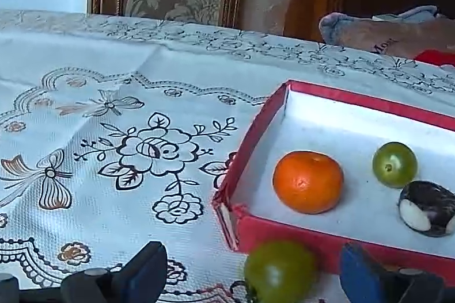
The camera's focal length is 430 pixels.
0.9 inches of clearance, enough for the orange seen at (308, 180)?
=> No.
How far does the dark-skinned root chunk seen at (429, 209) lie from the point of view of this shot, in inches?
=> Around 9.9 inches.
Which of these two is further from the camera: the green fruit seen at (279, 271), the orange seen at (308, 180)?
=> The orange is the farther one.
